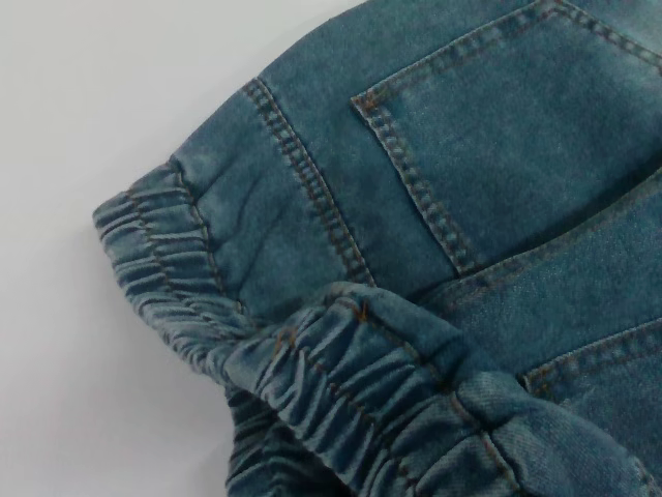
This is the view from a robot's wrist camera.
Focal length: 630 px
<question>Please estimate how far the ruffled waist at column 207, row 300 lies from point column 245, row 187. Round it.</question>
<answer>Close to 5 cm.</answer>
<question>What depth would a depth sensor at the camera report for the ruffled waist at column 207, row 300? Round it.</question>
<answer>The camera is 26 cm from the ruffled waist at column 207, row 300.</answer>
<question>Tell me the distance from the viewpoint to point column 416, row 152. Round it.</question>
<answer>Point column 416, row 152 sits about 28 cm away.</answer>
